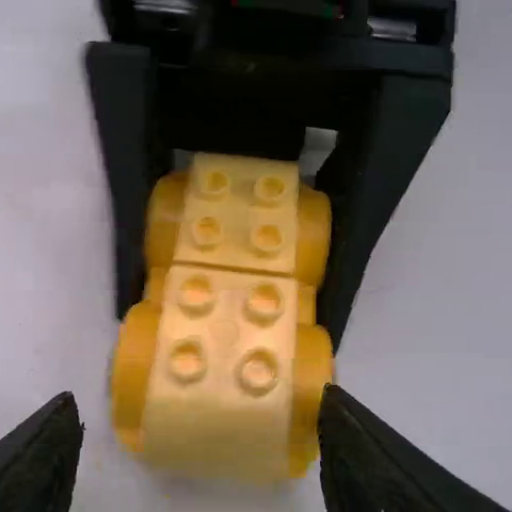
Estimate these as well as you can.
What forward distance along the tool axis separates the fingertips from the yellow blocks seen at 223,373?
1.1 cm
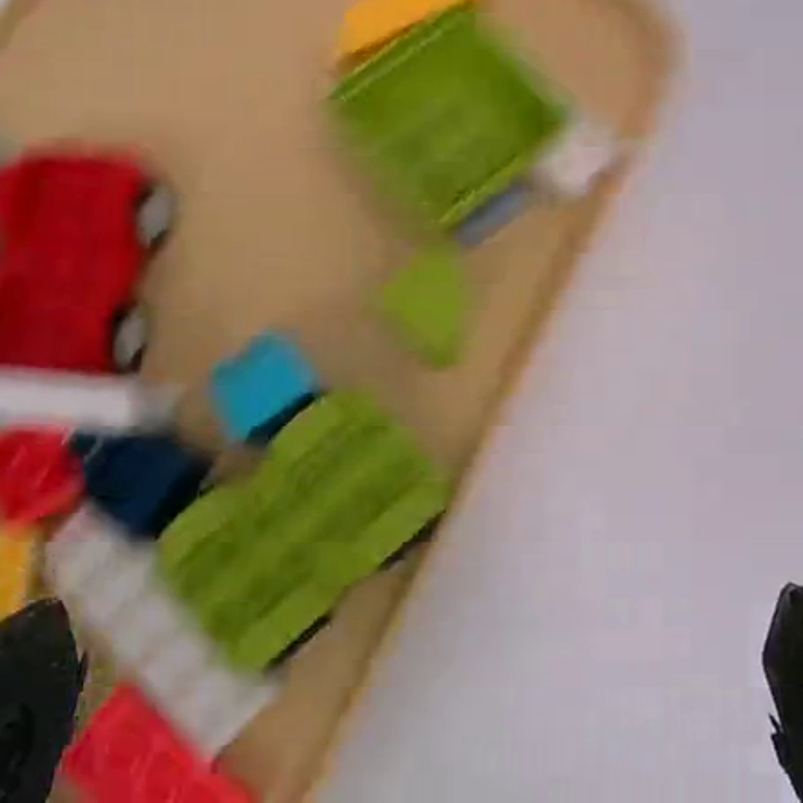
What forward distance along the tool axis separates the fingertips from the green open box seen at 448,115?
20.7 cm
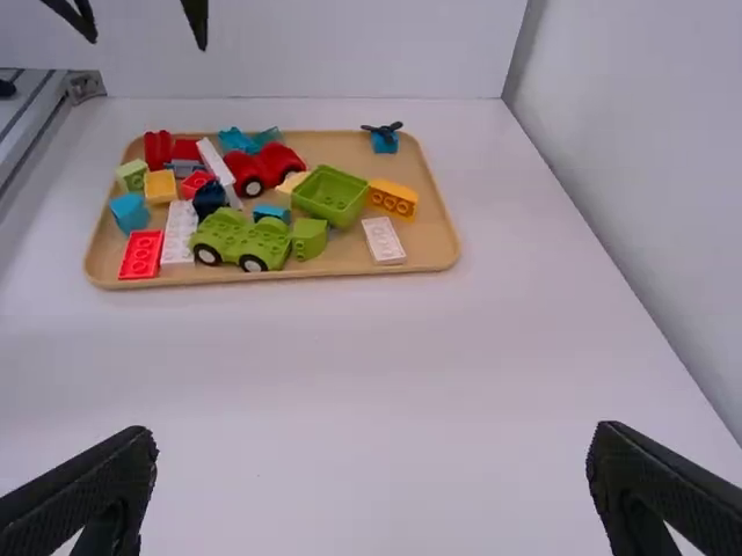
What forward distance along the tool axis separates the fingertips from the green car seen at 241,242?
35.2 cm
